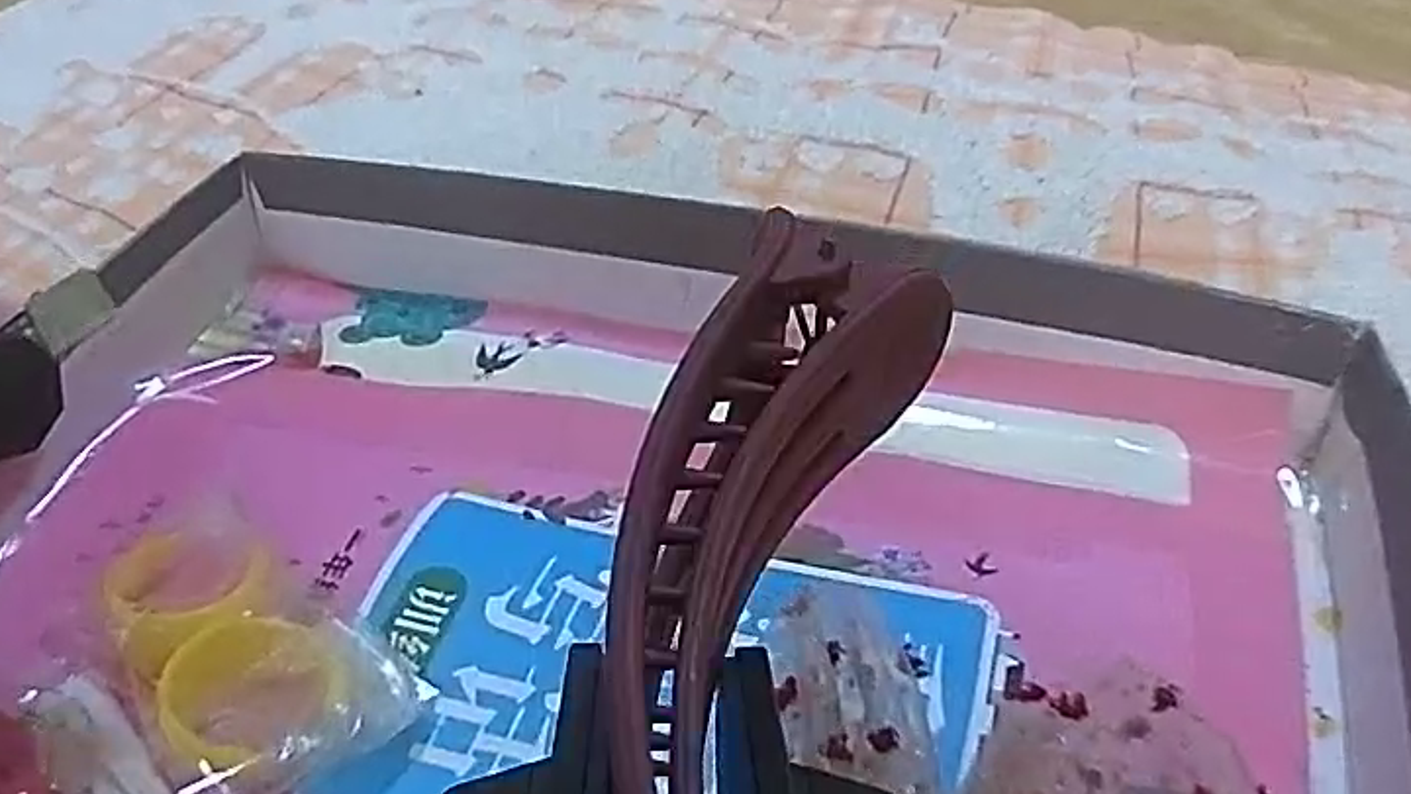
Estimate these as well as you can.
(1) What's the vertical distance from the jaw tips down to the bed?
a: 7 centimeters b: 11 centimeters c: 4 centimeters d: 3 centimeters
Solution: a
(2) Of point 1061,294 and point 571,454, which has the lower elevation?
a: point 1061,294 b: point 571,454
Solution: b
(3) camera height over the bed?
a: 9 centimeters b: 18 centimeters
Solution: b
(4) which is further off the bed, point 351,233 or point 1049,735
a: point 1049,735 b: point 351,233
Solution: a
